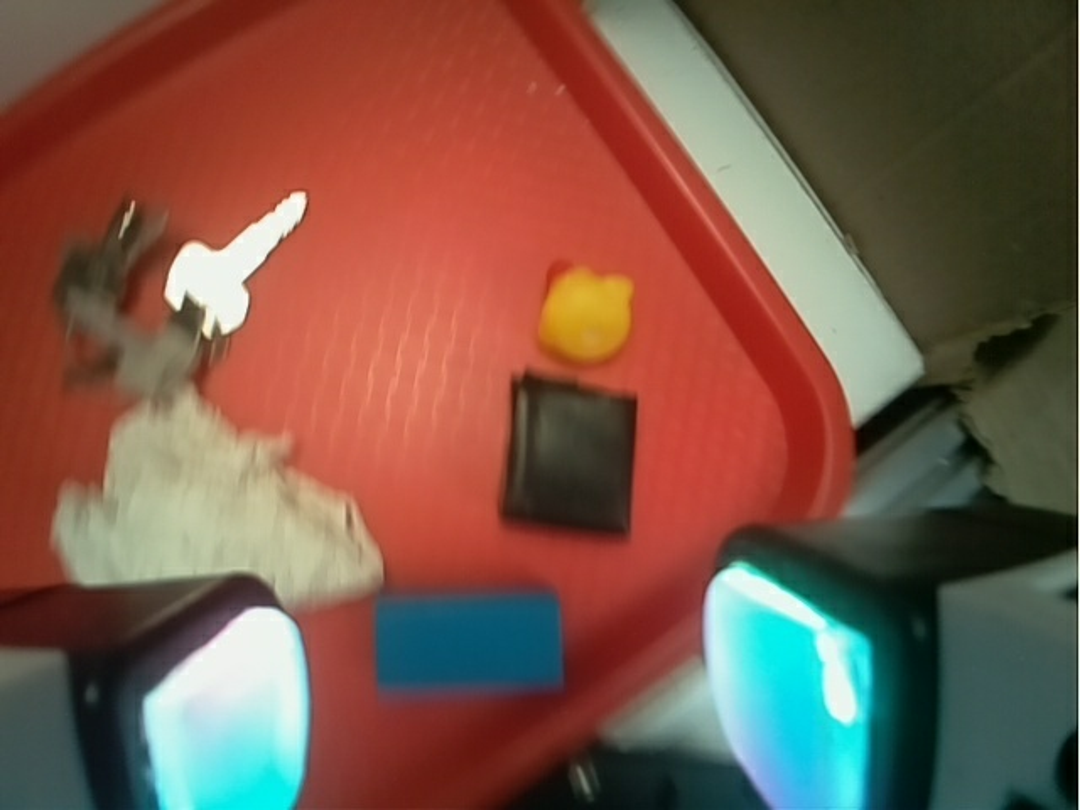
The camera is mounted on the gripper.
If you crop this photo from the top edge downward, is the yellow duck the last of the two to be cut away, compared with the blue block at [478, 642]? No
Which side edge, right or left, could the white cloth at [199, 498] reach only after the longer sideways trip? Right
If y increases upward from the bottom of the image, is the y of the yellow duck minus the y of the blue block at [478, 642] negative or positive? Positive
